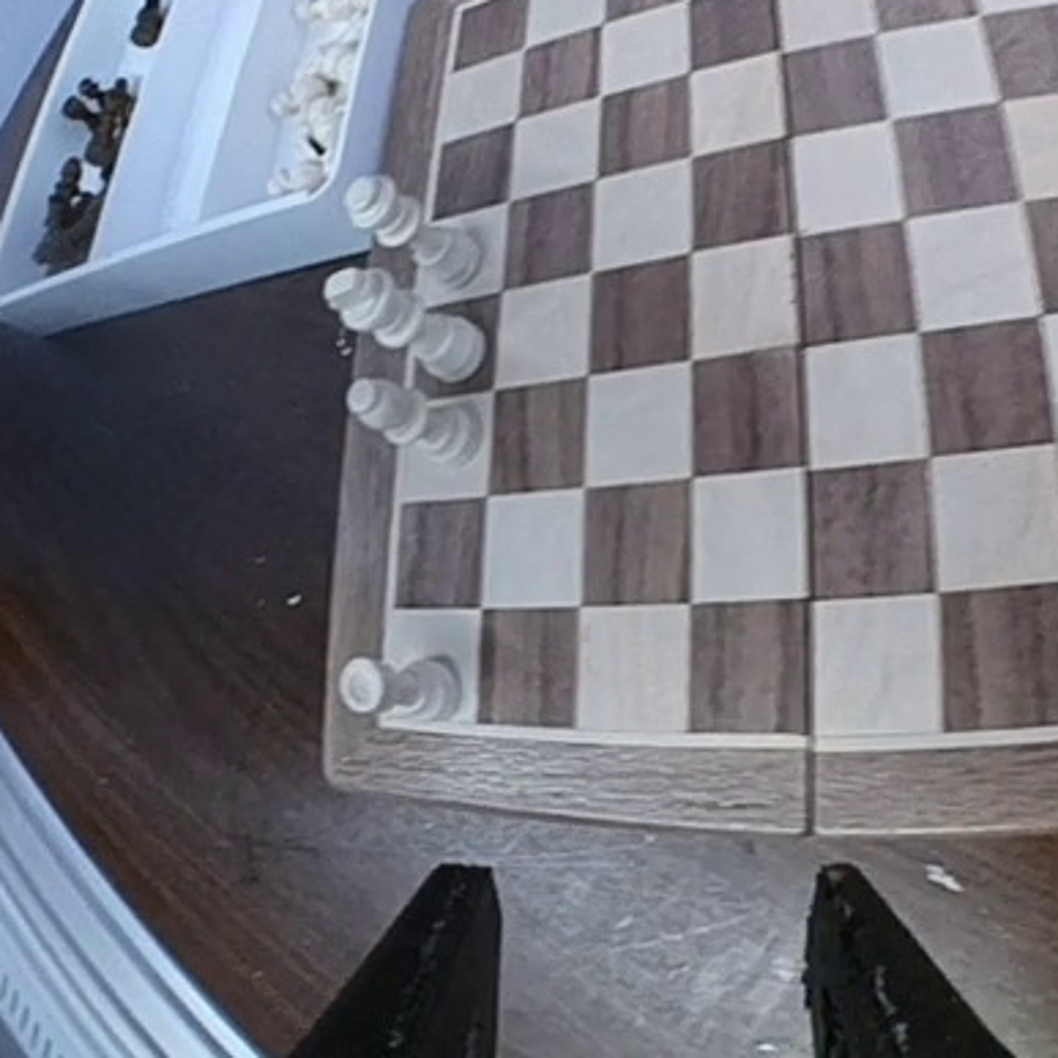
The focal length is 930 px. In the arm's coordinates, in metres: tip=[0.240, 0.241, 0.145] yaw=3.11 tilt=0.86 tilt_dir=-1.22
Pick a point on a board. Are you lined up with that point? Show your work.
Board: pixel (917, 293)
Where the gripper would land if it went straight down: (847, 827)
Offset right in the image ≈ 0.028 m
Offset up in the image ≈ 0.121 m
Image right, in the arm's axes = (cos(yaw), sin(yaw)) = (cos(3.11), sin(3.11)) = (-1.000, 0.032)
Image up, in the arm's axes = (-sin(yaw), cos(yaw)) = (-0.032, -1.000)
Move = offset right · image right + offset up · image up = 0.028 · (-1.000, 0.032) + 0.121 · (-0.032, -1.000) = (-0.032, -0.120) m
Goal = tip + move = (0.240, 0.241) + (-0.032, -0.120) = (0.208, 0.121) m
Distance to move = √((-0.032)² + (-0.120)²) = 0.124 m
Lined up (within 0.02 m)? 0.124 ≥ 0.02, so no
